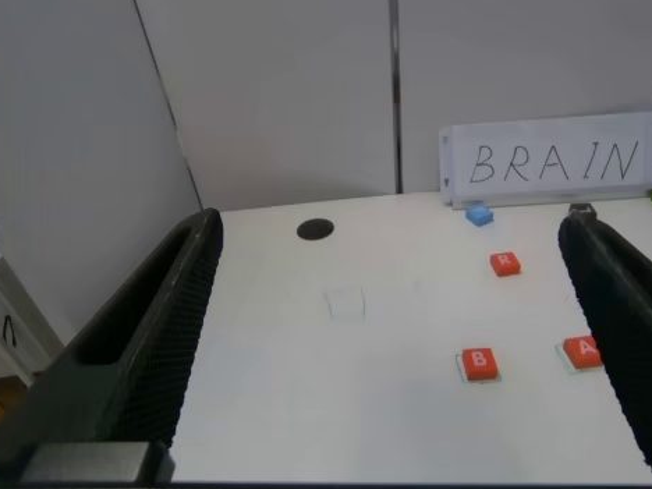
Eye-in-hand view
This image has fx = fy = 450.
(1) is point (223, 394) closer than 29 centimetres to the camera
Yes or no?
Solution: no
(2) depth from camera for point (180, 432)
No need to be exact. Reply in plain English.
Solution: The estimated depth of point (180, 432) from the camera is 0.45 metres.
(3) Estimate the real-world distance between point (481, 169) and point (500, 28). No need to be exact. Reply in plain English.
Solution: In the real scene, point (481, 169) and point (500, 28) are separated by 0.20 metres, point to point.
